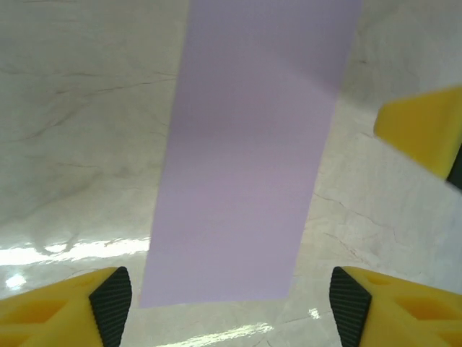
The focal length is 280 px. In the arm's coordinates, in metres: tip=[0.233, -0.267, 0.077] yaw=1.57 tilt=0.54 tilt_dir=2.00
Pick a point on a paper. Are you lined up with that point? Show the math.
Paper: pixel (245, 159)
Where the gripper would land: (171, 218)
Error right in the picture ~ 0.043 m
Error up in the picture ~ 0.027 m
Picture right, in the arm's axes = (cos(yaw), sin(yaw)) = (cos(1.57), sin(1.57)) = (0.001, 1.000)
Picture up, in the arm's axes = (-sin(yaw), cos(yaw)) = (-1.000, 0.001)
Move = error right * picture right + error up * picture up = 0.043 * (0.001, 1.000) + 0.027 * (-1.000, 0.001) = (-0.027, 0.043) m
Target = tip + move = (0.233, -0.267) + (-0.027, 0.043) = (0.206, -0.224) m
Distance to move = sqrt((-0.027)**2 + 0.043**2) = 0.051 m
Lined up (within 0.02 m)? 0.051 >= 0.02, so no
